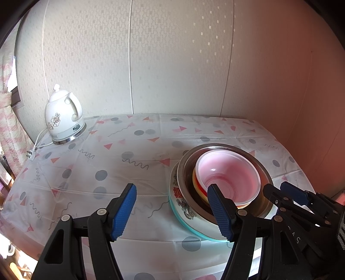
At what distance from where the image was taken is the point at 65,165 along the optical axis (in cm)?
27.1

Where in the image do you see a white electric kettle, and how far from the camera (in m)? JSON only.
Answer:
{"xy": [63, 115], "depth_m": 0.303}

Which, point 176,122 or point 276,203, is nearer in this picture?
point 276,203

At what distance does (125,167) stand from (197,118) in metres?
0.344

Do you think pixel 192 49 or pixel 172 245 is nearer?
pixel 172 245

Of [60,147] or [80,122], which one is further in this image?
[80,122]

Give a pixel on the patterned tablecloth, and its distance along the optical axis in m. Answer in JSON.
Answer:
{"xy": [129, 155], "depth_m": 0.322}

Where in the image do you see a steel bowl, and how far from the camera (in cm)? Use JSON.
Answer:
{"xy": [185, 174], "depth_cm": 19.9}

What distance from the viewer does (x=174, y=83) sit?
46.3 centimetres

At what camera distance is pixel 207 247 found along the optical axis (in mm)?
163

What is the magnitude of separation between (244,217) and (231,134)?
0.411 meters

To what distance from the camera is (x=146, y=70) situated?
1.351 ft

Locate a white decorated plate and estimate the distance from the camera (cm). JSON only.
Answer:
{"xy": [181, 205], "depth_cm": 19.2}

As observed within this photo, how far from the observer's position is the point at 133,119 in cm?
47.3

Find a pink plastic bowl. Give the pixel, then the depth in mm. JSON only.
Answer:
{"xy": [228, 174], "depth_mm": 245}

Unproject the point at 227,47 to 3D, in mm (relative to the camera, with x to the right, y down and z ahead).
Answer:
(225, -414, 374)

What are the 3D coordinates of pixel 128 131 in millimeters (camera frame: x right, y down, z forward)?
(-139, -64, 408)

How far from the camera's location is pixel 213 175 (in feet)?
0.809

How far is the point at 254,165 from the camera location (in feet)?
0.750

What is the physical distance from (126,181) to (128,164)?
1.93 inches

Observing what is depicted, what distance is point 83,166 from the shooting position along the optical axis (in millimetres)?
278

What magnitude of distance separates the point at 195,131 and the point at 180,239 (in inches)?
12.93
